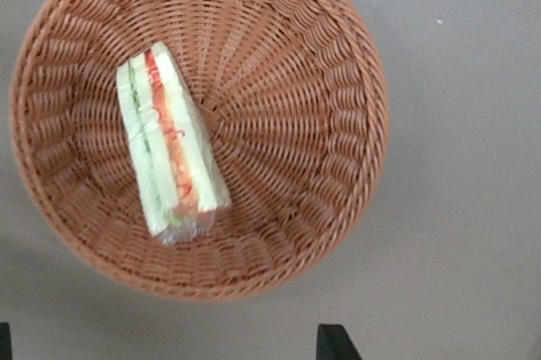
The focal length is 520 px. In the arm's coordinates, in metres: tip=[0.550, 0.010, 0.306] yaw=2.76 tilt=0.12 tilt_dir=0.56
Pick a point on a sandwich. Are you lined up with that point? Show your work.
Sandwich: at (166, 149)
Going straight down, the gripper lands at: (208, 161)
Error right in the image ≈ -0.029 m
Error up in the image ≈ 0.009 m
Image right, in the arm's axes = (cos(yaw), sin(yaw)) = (cos(2.76), sin(2.76)) = (-0.928, 0.372)
Image up, in the arm's axes = (-sin(yaw), cos(yaw)) = (-0.372, -0.928)
Move = error right × image right + error up × image up = -0.029 × (-0.928, 0.372) + 0.009 × (-0.372, -0.928) = (0.024, -0.019) m
New position = tip + move = (0.550, 0.010) + (0.024, -0.019) = (0.574, -0.009) m
Length of the move = √(0.024² + (-0.019)²) = 0.031 m
Lined up (within 0.02 m)? 0.031 ≥ 0.02, so no
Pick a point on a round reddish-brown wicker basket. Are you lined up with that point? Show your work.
Round reddish-brown wicker basket: at (311, 38)
Going straight down, the gripper lands at: (208, 161)
Error right in the image ≈ 0.078 m
Error up in the image ≈ 0.082 m
Image right, in the arm's axes = (cos(yaw), sin(yaw)) = (cos(2.76), sin(2.76)) = (-0.928, 0.372)
Image up, in the arm's axes = (-sin(yaw), cos(yaw)) = (-0.372, -0.928)
Move = error right × image right + error up × image up = 0.078 × (-0.928, 0.372) + 0.082 × (-0.372, -0.928) = (-0.103, -0.047) m
New position = tip + move = (0.550, 0.010) + (-0.103, -0.047) = (0.447, -0.037) m
Length of the move = √((-0.103)² + (-0.047)²) = 0.113 m
Lined up (within 0.02 m)? 0.113 ≥ 0.02, so no
